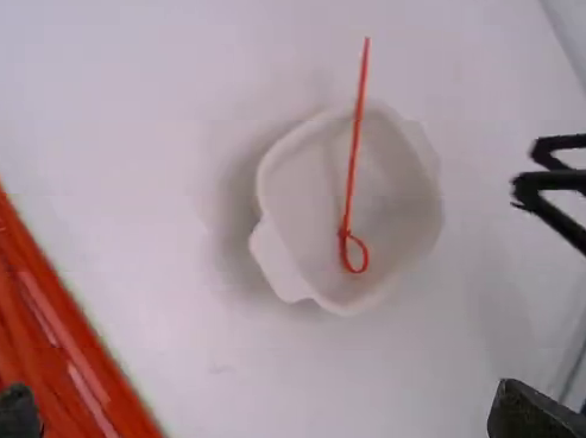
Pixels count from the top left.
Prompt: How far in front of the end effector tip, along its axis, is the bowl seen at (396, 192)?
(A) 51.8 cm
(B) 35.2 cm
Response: (B)

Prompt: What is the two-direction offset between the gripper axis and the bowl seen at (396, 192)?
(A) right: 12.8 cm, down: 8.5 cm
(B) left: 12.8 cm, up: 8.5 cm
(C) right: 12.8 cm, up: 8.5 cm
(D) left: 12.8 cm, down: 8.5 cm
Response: (A)

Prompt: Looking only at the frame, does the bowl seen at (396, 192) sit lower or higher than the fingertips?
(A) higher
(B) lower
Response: (A)

